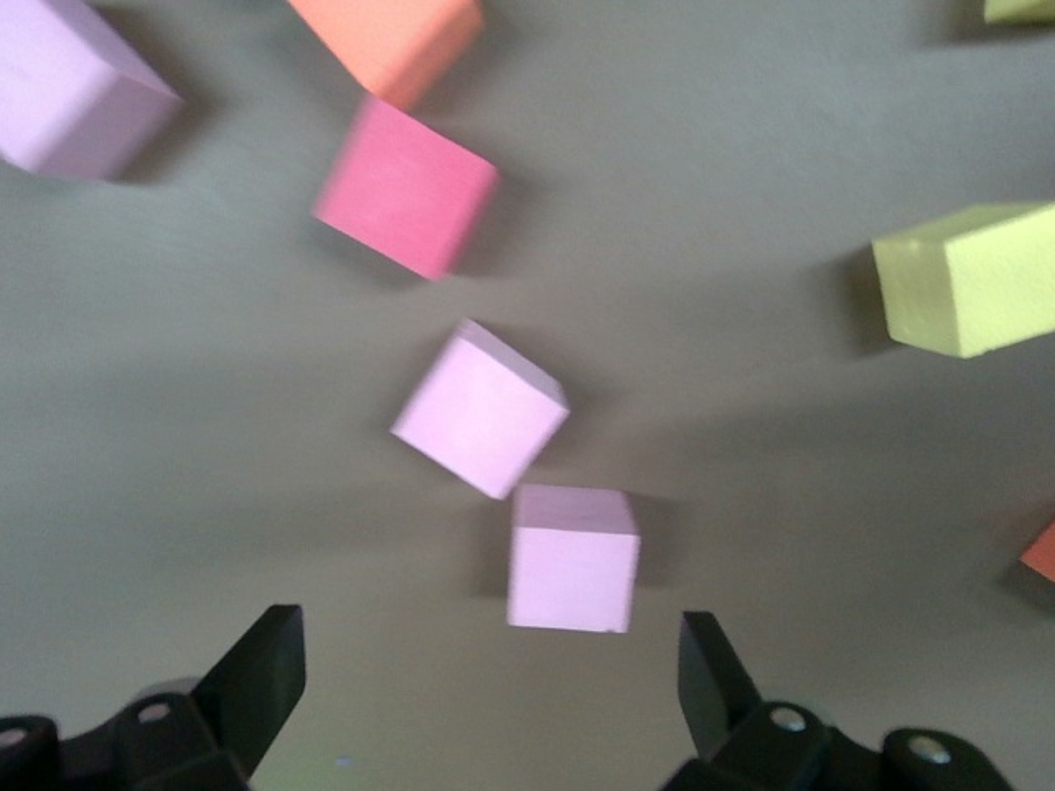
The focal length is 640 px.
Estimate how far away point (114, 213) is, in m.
0.340
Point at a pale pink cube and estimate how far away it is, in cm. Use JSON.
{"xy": [577, 542], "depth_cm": 33.2}
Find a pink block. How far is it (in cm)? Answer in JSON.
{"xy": [485, 411], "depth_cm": 31.3}
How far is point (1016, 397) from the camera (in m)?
0.377
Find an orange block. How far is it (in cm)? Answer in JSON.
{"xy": [398, 45], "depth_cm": 26.9}
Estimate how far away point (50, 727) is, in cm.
9.9
